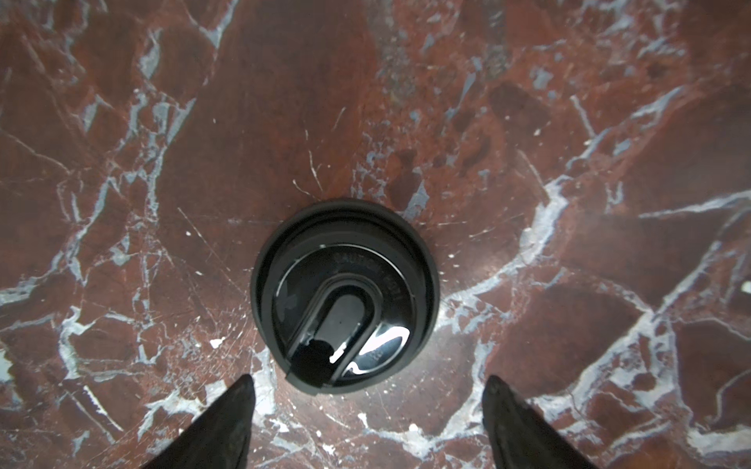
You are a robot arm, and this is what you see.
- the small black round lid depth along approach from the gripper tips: 2.8 centimeters
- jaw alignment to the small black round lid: left by 1.0 centimeters, up by 2.3 centimeters
